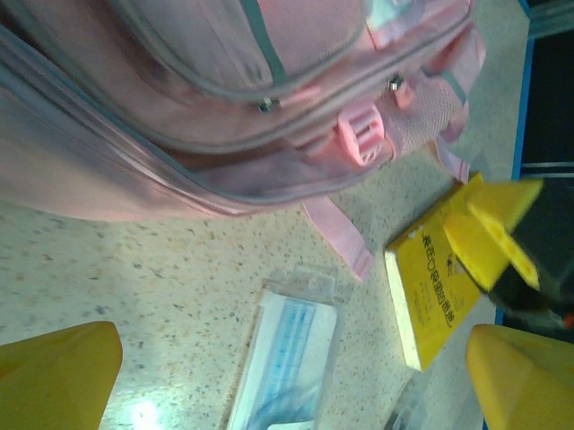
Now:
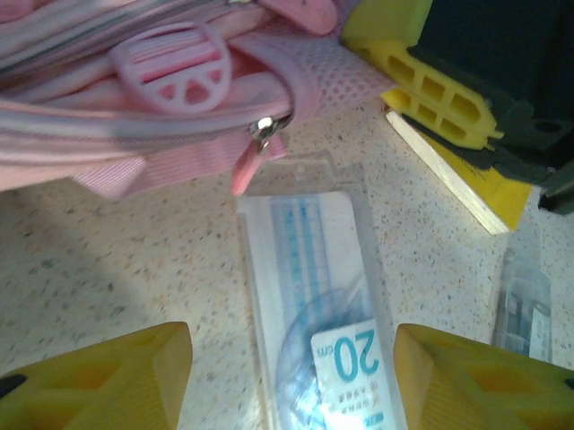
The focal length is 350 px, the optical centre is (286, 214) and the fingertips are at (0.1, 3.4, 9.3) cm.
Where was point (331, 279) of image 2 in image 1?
[297, 377]
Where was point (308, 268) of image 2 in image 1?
[287, 365]
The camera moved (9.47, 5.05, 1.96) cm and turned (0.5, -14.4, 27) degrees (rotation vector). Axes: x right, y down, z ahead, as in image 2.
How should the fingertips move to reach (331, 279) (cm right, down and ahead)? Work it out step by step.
In image 1: (297, 377)
Lens distortion: small
Without the rotation = (297, 377) rotated by (-0.5, 14.4, -27) degrees = (465, 346)
Parallax in x = 465 − 331 = 134 px
Pixels from centre = 465 − 286 = 179 px
Depth = (focal length × move right − pixels from centre × move ahead) ÷ parallax = (350 × 9.47 − 179 × 1.96) ÷ 134 = (3314.5 − 350.84) ÷ 134 = 2963.66 ÷ 134 = 22.1 cm
Right of the camera = (x − centre x) × depth ÷ focal length = (331 − 286) × 22.1 ÷ 350 = 2.8 cm
Down from the camera = (y − centre y) × depth ÷ focal length = (279 − 214) × 22.1 ÷ 350 = 4.1 cm
Offset = (right, down, depth) − fingertips = (2.8, 4.1, 22.1) − (0.1, 3.4, 9.3) = (2.7, 0.7, 12.8) cm
Between the fingers? no
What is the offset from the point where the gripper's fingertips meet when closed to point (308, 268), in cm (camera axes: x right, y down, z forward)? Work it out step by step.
In image 1: (287, 365)
Lens distortion: small
Without the rotation = (287, 365) rotated by (-0.5, 14.4, -27) degrees = (449, 338)
Parallax in x = 449 − 308 = 141 px
Pixels from centre = 449 − 286 = 163 px
Depth = (focal length × move right − pixels from centre × move ahead) ÷ parallax = (350 × 9.47 − 163 × 1.96) ÷ 141 = (3314.5 − 319.48) ÷ 141 = 2995.02 ÷ 141 = 21.2 cm
Right of the camera = (x − centre x) × depth ÷ focal length = (308 − 286) × 21.2 ÷ 350 = 1.3 cm
Down from the camera = (y − centre y) × depth ÷ focal length = (268 − 214) × 21.2 ÷ 350 = 3.3 cm
Offset = (right, down, depth) − fingertips = (1.3, 3.3, 21.2) − (0.1, 3.4, 9.3) = (1.2, -0.1, 11.9) cm
Between the fingers? no
